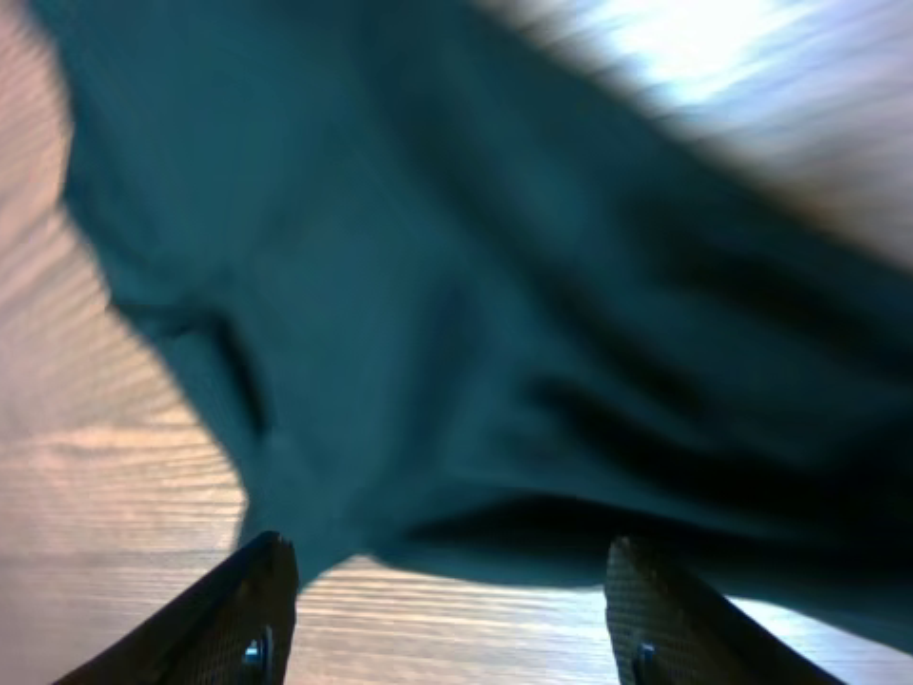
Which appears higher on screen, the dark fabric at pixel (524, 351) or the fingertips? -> the dark fabric at pixel (524, 351)
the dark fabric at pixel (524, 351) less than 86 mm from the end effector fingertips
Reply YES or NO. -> NO
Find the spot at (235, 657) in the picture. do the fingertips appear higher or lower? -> higher
